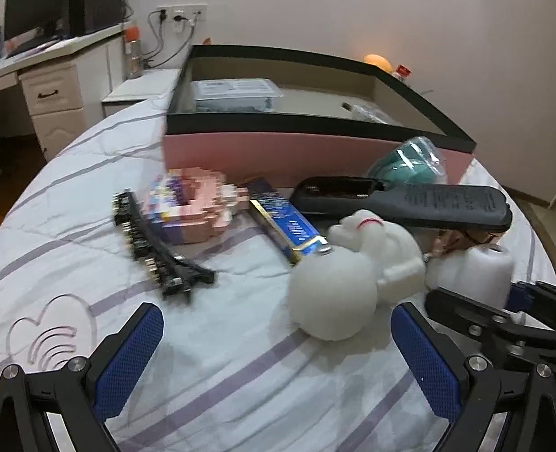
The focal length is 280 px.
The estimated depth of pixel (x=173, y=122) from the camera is 155 millimetres.
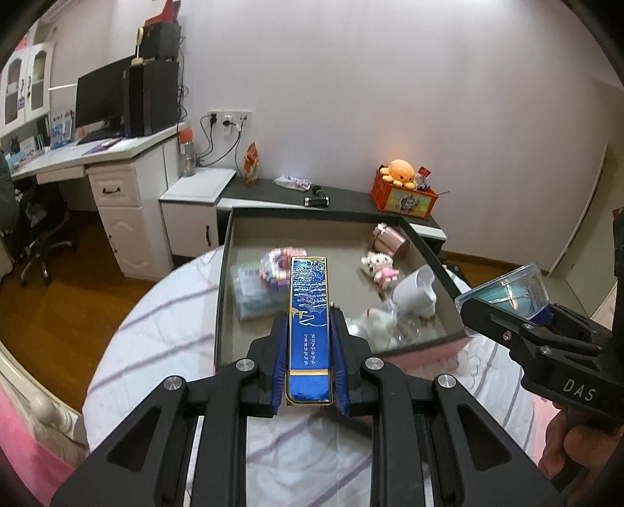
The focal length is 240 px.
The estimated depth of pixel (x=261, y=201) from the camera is 1101 millimetres.
